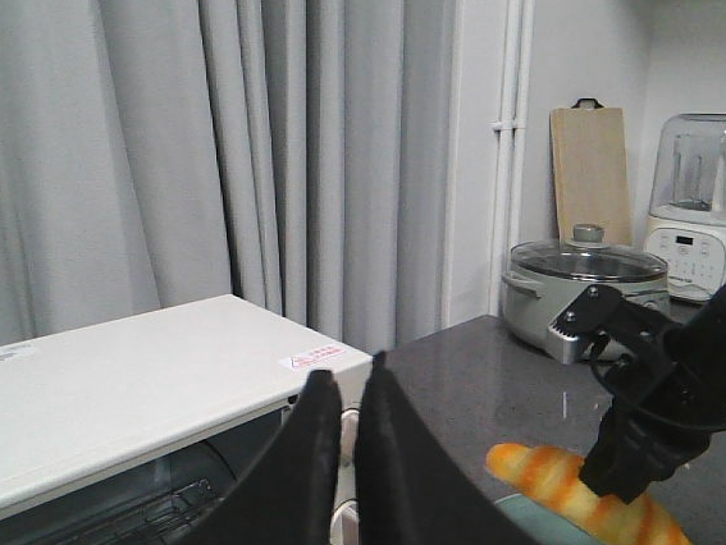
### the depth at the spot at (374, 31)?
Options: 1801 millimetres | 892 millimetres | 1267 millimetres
892 millimetres

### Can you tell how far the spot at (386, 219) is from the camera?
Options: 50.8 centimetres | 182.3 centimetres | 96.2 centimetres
96.2 centimetres

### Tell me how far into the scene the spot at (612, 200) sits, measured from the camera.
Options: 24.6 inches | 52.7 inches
52.7 inches

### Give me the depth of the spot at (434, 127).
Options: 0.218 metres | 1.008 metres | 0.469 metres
1.008 metres

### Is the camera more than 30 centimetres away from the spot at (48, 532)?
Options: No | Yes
Yes

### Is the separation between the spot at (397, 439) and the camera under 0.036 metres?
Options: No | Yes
No

